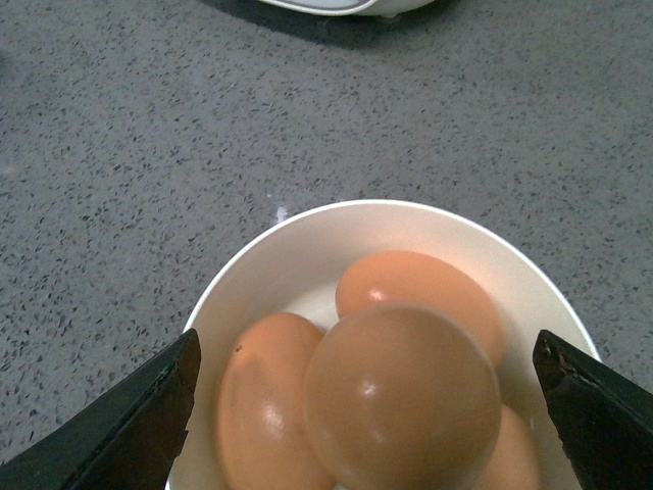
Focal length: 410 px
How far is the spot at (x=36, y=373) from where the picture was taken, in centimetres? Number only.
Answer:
14.9
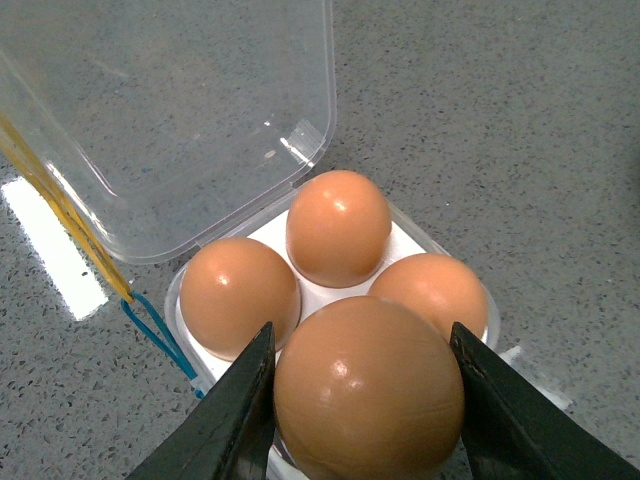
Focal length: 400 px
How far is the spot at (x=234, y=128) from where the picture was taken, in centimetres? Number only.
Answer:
24.6
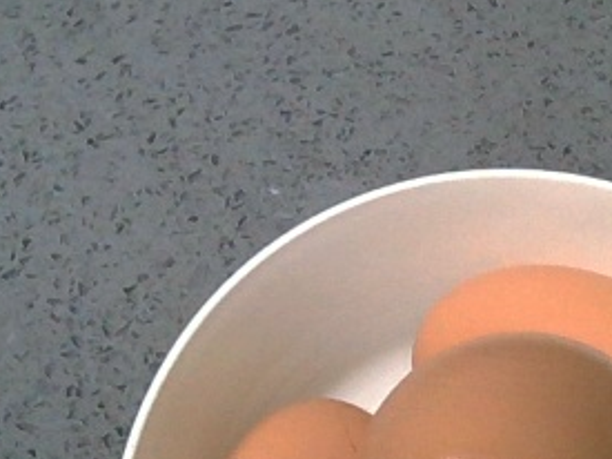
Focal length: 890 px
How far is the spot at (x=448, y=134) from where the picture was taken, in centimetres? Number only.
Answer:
21.8
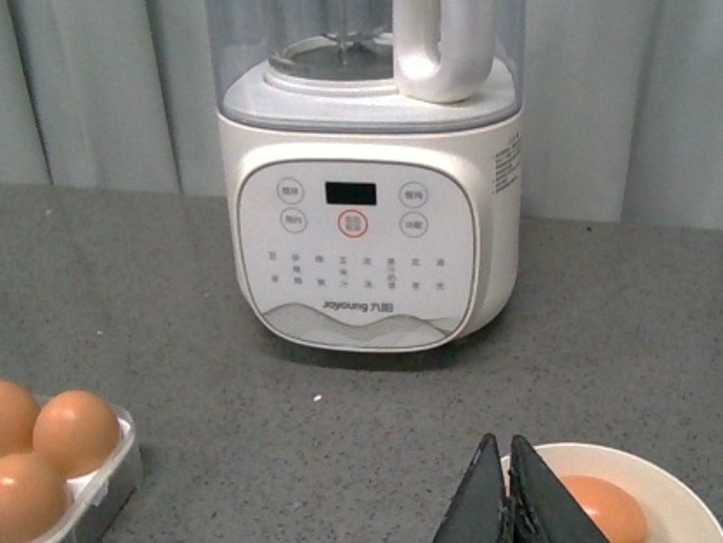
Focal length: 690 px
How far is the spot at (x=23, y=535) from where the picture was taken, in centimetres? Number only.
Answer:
32.9
